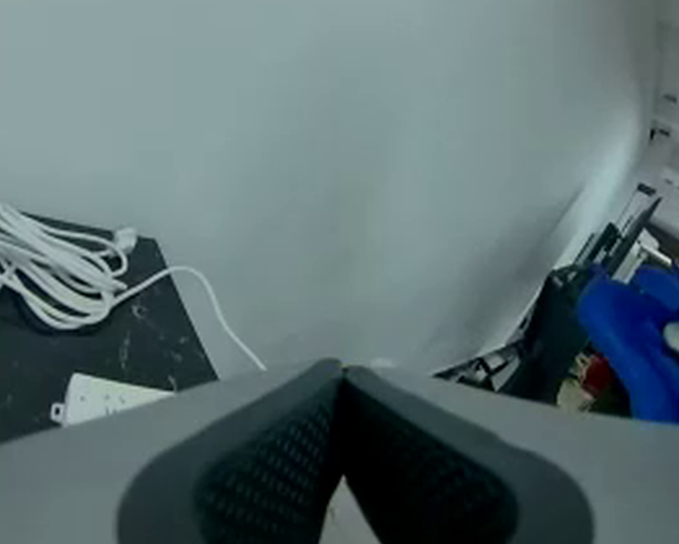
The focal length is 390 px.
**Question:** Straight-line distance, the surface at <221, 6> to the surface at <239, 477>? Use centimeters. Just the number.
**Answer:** 81.2

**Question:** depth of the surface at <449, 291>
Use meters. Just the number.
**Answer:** 2.320

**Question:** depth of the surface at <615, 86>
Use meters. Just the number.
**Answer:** 2.270

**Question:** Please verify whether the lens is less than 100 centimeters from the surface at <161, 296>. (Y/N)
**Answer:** Y.

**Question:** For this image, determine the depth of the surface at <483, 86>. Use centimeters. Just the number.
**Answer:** 130.4

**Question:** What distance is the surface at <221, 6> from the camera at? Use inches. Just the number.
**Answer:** 24.8

